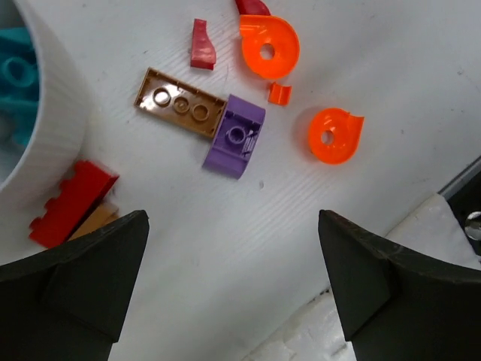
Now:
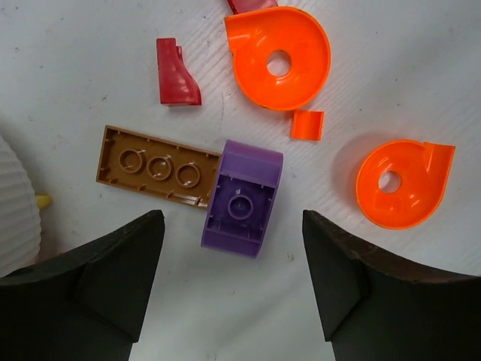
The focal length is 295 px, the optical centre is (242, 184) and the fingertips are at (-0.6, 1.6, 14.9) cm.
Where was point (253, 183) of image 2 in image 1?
[247, 119]
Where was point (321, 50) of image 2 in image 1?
[294, 48]
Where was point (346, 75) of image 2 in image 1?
[304, 69]
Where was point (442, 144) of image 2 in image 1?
[357, 116]
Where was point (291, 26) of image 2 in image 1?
[278, 30]
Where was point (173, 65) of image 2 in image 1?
[203, 37]
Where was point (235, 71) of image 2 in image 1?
[242, 50]
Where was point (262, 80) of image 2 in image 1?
[257, 59]
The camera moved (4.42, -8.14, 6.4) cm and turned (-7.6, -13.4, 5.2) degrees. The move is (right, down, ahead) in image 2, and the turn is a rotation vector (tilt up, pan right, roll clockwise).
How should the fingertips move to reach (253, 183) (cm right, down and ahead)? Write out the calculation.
In image 1: (247, 119)
Lens distortion: small
Without the rotation = (247, 119) rotated by (7.6, 13.4, -5.2) degrees = (311, 70)
Disparity in y = 70 - 183 = -113 px
Pixels from centre = 70 - 184 = -114 px
Depth = (focal length * move down - pixels from centre * move ahead) / disparity = (295 * (-8.14) - (-114) * 6.4) / (-113) = (-2401.3 - (-729.6)) / (-113) = -1671.7 / (-113) = 14.8 cm
Right of the camera = (x - centre x) * depth / focal length = (253 - 242) * 14.8 / 295 = 0.6 cm
Down from the camera = (y - centre y) * depth / focal length = (183 - 184) * 14.8 / 295 = -0.1 cm
From the fingertips = (right, down, depth) - fingertips = (0.6, -0.1, 14.8) - (-0.6, 1.6, 14.9) = (1.2, -1.7, -0.1) cm
Between the fingers? maybe
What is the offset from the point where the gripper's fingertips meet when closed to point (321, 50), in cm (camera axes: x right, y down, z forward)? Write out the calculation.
In image 1: (294, 48)
Lens distortion: small
Without the rotation = (294, 48) rotated by (7.6, 13.4, -5.2) degrees = (360, -23)
Disparity in y = -23 - 50 = -73 px
Pixels from centre = -23 - 184 = -207 px
Depth = (focal length * move down - pixels from centre * move ahead) / disparity = (295 * (-8.14) - (-207) * 6.4) / (-73) = (-2401.3 - (-1324.8)) / (-73) = -1076.5 / (-73) = 14.7 cm
Right of the camera = (x - centre x) * depth / focal length = (321 - 242) * 14.7 / 295 = 3.9 cm
Down from the camera = (y - centre y) * depth / focal length = (50 - 184) * 14.7 / 295 = -6.7 cm
From the fingertips = (right, down, depth) - fingertips = (3.9, -6.7, 14.7) - (-0.6, 1.6, 14.9) = (4.5, -8.3, -0.2) cm
Between the fingers? no
